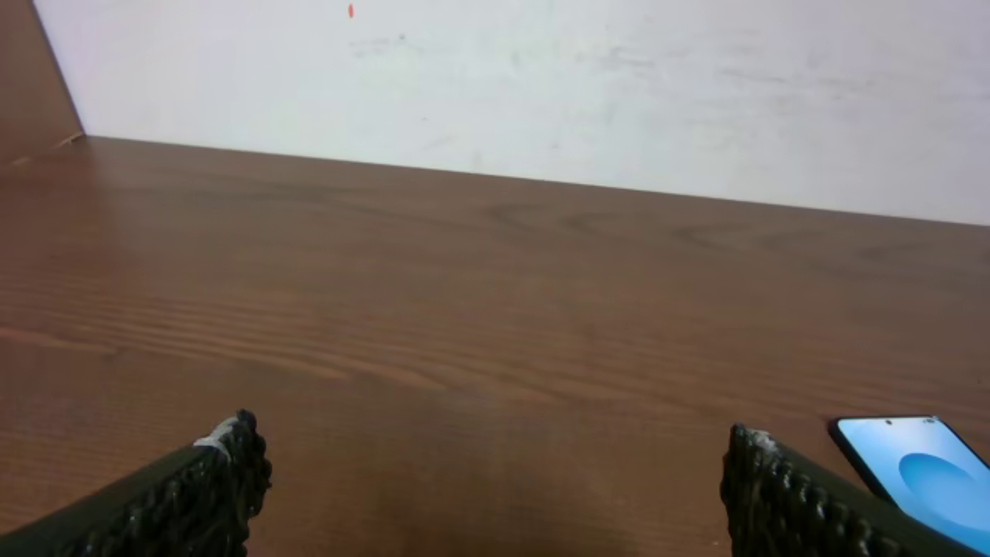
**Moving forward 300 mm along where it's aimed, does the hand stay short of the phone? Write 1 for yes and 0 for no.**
0

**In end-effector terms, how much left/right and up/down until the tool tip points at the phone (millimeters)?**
right: 242 mm; down: 151 mm

